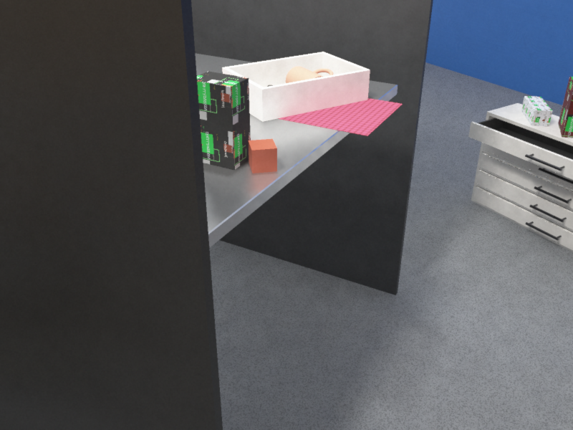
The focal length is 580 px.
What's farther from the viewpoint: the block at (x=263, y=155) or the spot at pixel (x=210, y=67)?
spot at pixel (x=210, y=67)
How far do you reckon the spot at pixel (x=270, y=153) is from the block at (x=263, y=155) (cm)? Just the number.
1.4
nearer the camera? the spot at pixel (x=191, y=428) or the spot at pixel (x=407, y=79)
spot at pixel (x=191, y=428)
